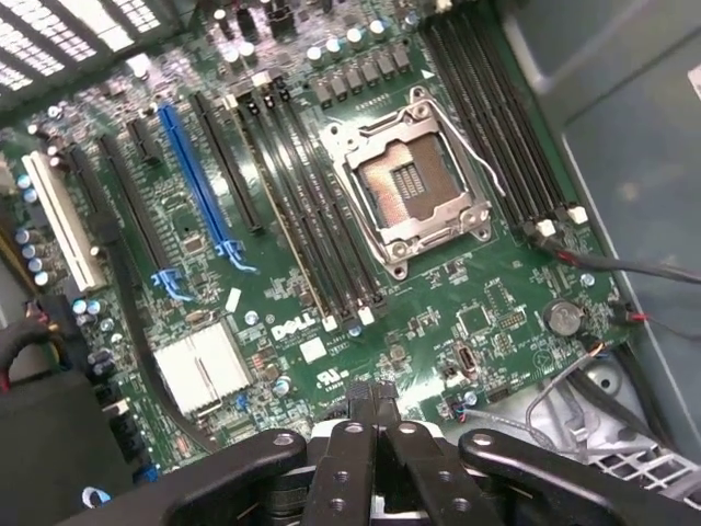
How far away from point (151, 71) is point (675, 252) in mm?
309

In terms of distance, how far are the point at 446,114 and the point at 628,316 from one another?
156 mm

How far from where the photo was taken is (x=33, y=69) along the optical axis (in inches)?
9.50

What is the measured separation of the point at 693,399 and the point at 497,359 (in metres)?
0.112

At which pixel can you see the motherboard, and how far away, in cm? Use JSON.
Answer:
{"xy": [460, 312], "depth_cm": 26.2}

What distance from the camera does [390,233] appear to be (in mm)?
257

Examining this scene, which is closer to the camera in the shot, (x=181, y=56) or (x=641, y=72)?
(x=641, y=72)

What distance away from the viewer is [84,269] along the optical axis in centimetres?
24.8

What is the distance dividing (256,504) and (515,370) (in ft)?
0.676

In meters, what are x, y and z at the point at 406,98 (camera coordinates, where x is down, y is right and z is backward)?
(-0.104, 0.035, -0.262)

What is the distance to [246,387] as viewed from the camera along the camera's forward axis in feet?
0.840

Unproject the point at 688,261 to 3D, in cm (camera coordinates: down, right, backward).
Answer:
(-0.3, 16.3, -20.5)

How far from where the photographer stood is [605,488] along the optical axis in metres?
0.082

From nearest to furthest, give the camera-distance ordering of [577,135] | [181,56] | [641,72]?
1. [641,72]
2. [577,135]
3. [181,56]

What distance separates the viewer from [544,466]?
0.090m

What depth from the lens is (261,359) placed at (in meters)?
0.261

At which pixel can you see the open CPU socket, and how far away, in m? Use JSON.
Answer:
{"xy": [415, 181], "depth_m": 0.260}

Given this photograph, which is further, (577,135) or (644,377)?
(644,377)

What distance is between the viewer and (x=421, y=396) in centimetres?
26.1
